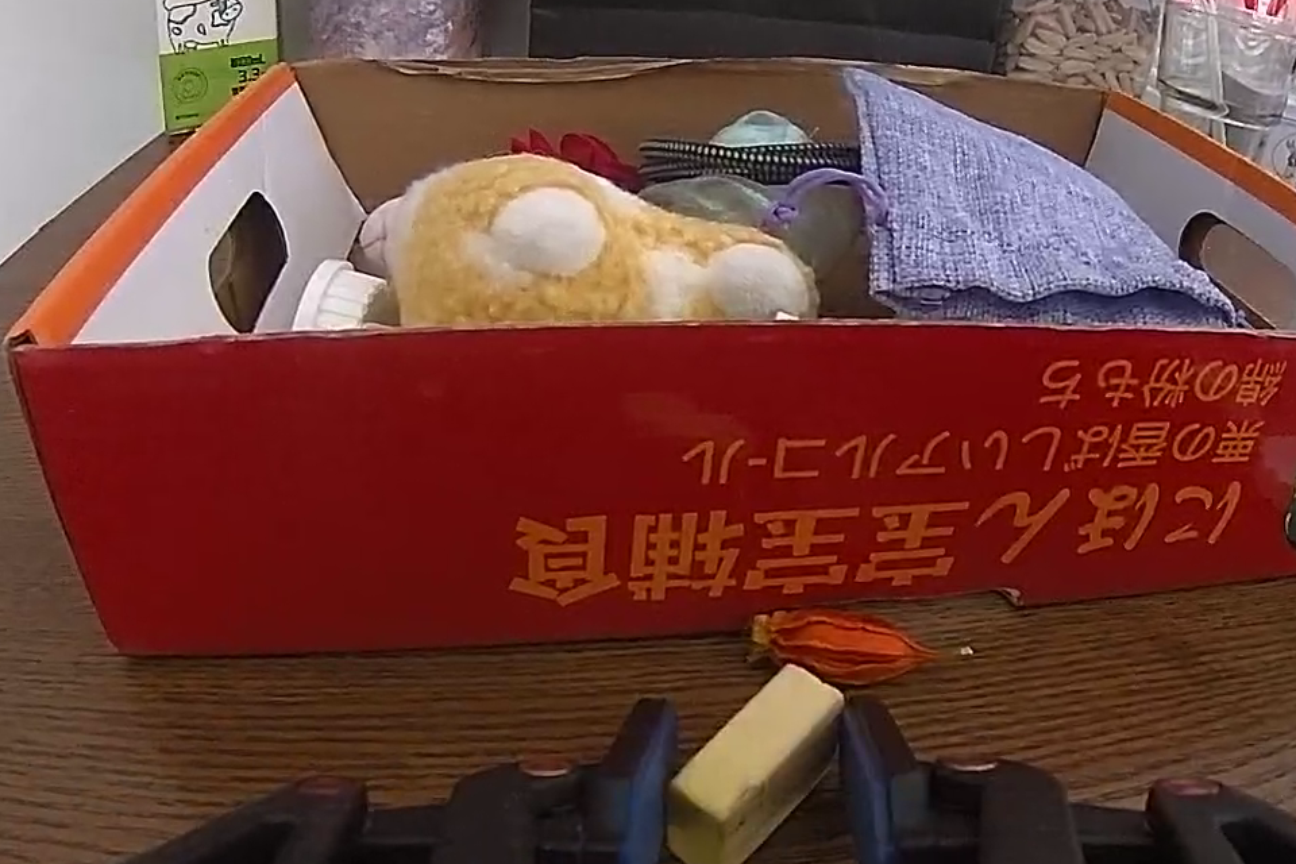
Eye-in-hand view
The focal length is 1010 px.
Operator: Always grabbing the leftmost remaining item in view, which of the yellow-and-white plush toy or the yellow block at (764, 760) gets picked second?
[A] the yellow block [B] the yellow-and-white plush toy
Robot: [A]
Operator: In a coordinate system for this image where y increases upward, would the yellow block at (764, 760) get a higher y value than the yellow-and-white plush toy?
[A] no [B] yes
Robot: [A]
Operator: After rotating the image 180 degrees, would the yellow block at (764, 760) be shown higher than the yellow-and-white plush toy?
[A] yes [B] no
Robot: [A]
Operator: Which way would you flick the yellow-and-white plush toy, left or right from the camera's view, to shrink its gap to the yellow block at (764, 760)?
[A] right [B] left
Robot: [A]
